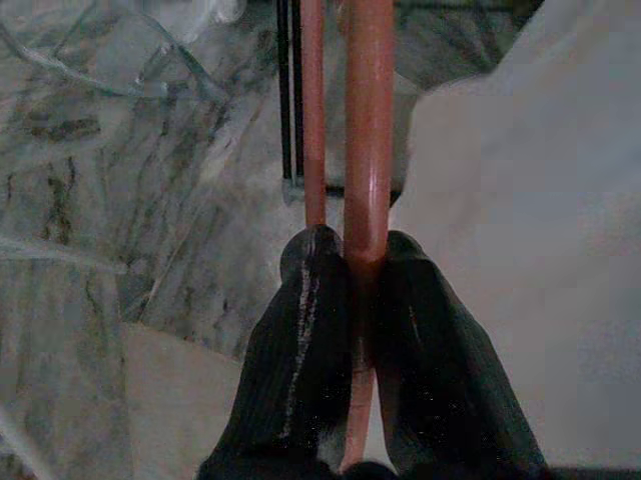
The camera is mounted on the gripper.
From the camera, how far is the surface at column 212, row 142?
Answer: Looks like 36.9 in.
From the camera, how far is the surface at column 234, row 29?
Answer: Looks like 42.8 in.
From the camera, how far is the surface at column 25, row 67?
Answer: Looks like 40.9 in.
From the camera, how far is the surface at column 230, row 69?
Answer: Looks like 40.4 in.
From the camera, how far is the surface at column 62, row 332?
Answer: Looks like 30.6 in.
